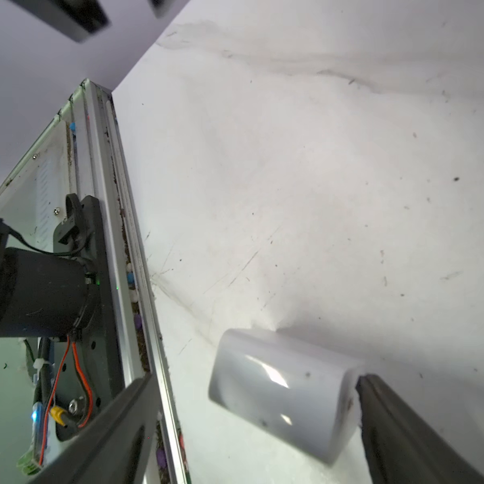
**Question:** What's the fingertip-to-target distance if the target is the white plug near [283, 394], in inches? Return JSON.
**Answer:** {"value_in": 0.4}

